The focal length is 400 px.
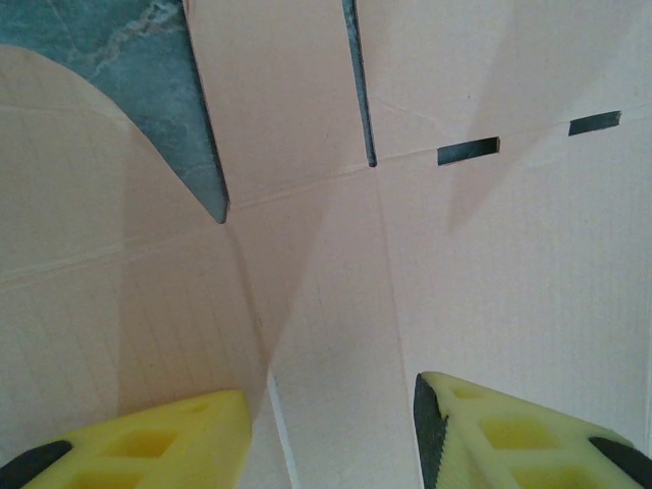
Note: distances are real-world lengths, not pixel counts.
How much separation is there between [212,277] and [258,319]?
1.5cm

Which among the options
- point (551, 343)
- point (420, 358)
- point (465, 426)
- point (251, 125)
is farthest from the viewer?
point (551, 343)

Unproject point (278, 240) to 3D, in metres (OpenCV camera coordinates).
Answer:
(-0.010, -0.001, 0.092)

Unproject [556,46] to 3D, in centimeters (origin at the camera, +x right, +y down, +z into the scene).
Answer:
(6.9, -5.9, 11.7)

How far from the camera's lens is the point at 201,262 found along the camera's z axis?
0.278 ft

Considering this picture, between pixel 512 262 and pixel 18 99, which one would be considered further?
pixel 512 262

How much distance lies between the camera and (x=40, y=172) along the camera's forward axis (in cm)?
6.9

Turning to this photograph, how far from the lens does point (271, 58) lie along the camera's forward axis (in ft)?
0.28

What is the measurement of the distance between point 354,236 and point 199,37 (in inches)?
2.18

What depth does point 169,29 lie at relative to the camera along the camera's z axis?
0.07m

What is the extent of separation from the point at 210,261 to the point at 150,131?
2.8cm

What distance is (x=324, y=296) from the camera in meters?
0.10

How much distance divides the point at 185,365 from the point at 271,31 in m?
0.07

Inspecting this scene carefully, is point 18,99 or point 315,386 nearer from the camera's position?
point 18,99

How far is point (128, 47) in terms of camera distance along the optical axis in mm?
72

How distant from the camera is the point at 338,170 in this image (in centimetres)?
9.6

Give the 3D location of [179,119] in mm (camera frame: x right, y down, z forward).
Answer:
(-28, -25, 78)

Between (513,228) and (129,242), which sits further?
(513,228)

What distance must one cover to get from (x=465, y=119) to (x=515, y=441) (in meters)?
0.08

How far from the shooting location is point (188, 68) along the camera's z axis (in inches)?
3.05

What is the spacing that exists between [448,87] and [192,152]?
0.227ft

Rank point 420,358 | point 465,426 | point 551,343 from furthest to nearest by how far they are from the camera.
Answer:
point 551,343 > point 420,358 > point 465,426

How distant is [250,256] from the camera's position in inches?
3.52
